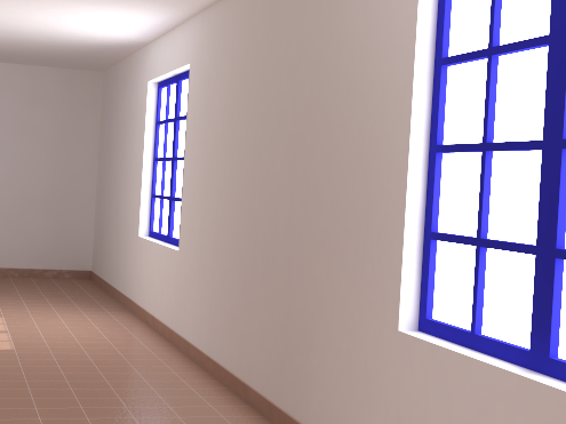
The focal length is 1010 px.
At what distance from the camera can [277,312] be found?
5400mm

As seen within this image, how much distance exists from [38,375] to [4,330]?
1.77 m

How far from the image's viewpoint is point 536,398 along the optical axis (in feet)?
9.94

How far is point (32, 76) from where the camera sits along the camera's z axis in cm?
1192

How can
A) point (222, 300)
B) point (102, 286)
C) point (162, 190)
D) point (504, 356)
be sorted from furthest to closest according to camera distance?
point (102, 286) > point (162, 190) > point (222, 300) > point (504, 356)

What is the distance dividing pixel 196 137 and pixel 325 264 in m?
2.87

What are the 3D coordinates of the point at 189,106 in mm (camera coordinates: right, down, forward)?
(-710, -797, 7656)

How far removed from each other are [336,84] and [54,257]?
8011mm

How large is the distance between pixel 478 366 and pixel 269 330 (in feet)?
7.44

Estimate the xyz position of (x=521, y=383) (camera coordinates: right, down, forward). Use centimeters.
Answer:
(73, 52, 311)

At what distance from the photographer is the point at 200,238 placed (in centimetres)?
710

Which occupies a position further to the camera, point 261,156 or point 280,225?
point 261,156

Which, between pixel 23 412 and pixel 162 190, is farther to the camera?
pixel 162 190

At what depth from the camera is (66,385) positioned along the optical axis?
5973 mm

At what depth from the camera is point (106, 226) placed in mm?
11252

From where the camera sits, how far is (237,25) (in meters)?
6.47

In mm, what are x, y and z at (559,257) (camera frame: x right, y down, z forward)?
(845, 139, 3103)

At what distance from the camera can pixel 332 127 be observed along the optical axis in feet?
15.6

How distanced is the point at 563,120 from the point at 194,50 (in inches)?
189

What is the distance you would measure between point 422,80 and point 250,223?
7.22 feet

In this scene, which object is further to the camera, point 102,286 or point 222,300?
point 102,286

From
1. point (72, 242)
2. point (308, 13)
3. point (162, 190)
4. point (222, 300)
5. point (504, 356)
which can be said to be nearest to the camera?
point (504, 356)

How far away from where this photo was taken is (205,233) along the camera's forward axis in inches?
275
